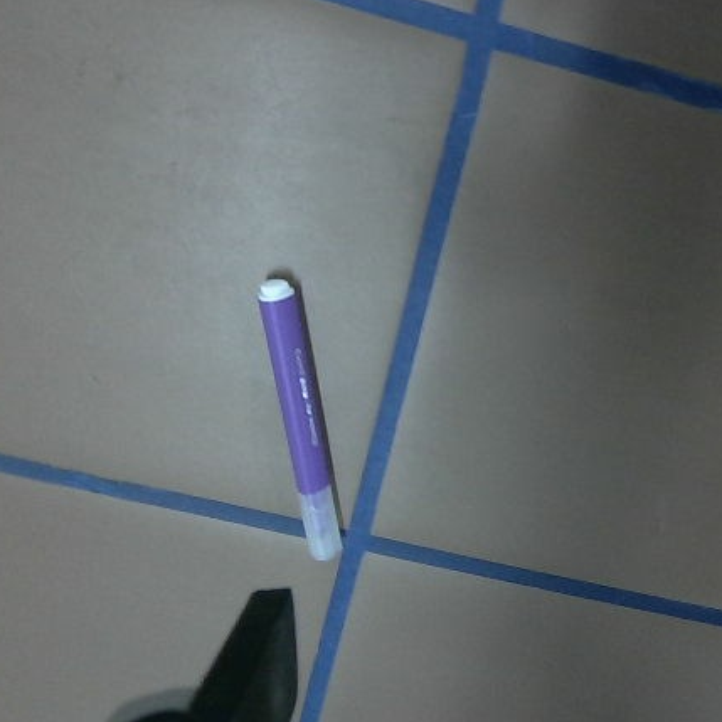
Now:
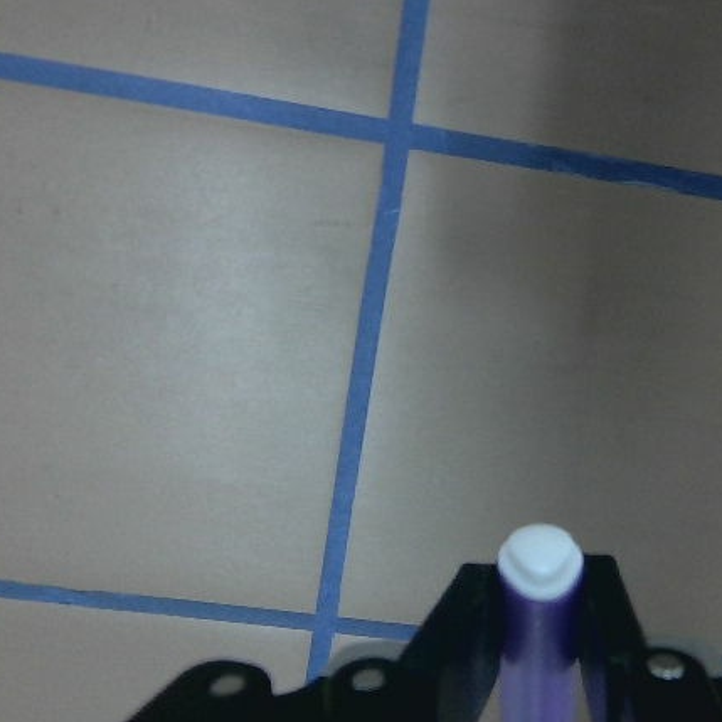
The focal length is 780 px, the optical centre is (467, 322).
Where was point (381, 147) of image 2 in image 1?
[463, 44]
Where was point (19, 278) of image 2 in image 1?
[77, 148]
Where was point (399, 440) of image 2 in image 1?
[448, 358]
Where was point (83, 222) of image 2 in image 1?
[148, 96]
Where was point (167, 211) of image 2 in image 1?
[235, 92]
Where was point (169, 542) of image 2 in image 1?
[203, 439]
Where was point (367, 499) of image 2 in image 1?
[409, 416]
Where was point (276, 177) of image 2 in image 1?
[352, 66]
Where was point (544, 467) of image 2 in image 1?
[593, 402]
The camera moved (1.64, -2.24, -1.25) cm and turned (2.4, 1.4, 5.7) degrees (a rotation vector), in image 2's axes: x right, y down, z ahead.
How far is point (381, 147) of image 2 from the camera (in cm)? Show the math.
In image 1: (463, 44)
Lens distortion: small
Without the rotation = (463, 44) rotated by (-2.4, -1.4, -5.7) degrees = (419, 83)
Disparity in y = 83 - 147 = -64 px
Pixels from centre = 83 - 322 = -239 px
Depth = (focal length · move down - pixels from centre · move ahead) / disparity = (780 · (-2.24) - (-239) · (-1.25)) / (-64) = (-1747.2 - 298.75) / (-64) = -2045.95 / (-64) = 32.0 cm
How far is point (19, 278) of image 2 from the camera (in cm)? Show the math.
In image 1: (77, 148)
Lens distortion: small
Without the rotation = (77, 148) rotated by (-2.4, -1.4, -5.7) degrees = (42, 221)
Disparity in y = 221 - 278 = -57 px
Pixels from centre = 221 - 322 = -101 px
Depth = (focal length · move down - pixels from centre · move ahead) / disparity = (780 · (-2.24) - (-101) · (-1.25)) / (-57) = (-1747.2 - 126.25) / (-57) = -1873.45 / (-57) = 32.9 cm
